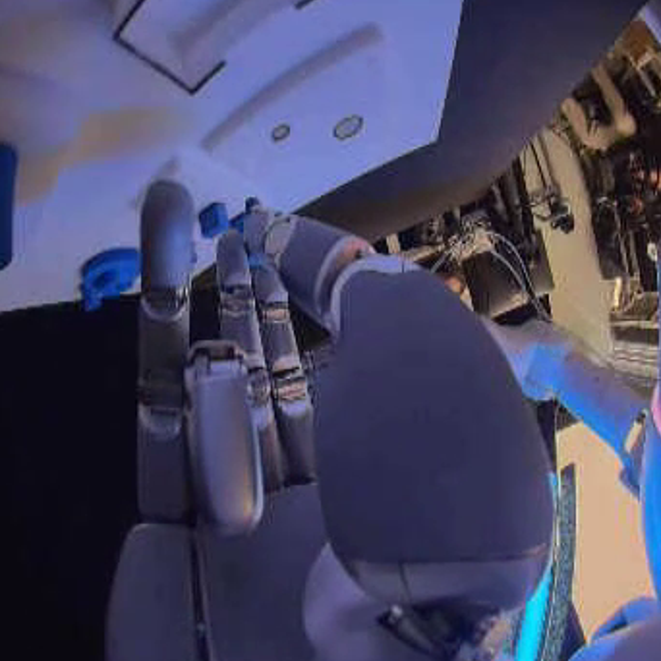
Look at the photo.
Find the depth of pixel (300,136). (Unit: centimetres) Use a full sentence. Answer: The range from the camera to pixel (300,136) is 15.6 centimetres.
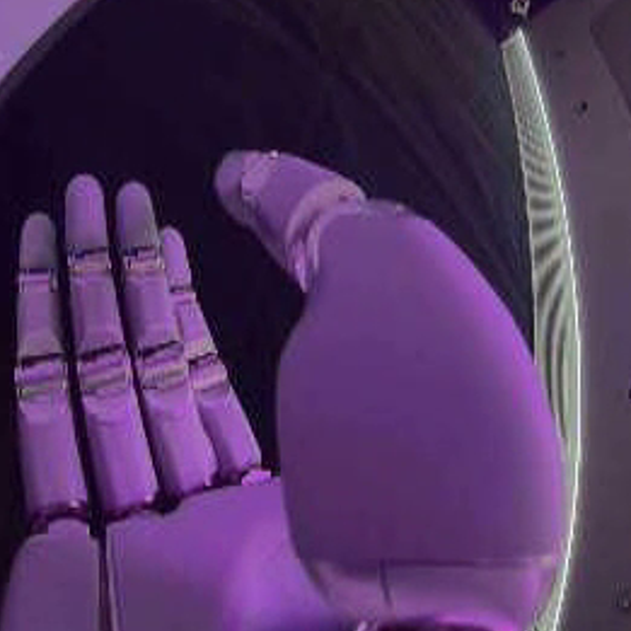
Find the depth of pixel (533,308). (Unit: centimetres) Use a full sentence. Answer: The range from the camera to pixel (533,308) is 159.8 centimetres.
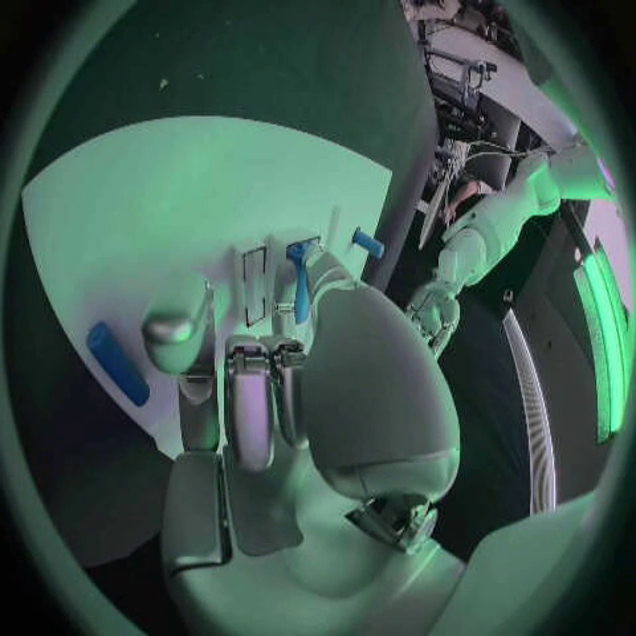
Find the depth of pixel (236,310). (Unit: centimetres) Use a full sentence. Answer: The range from the camera to pixel (236,310) is 14.2 centimetres.
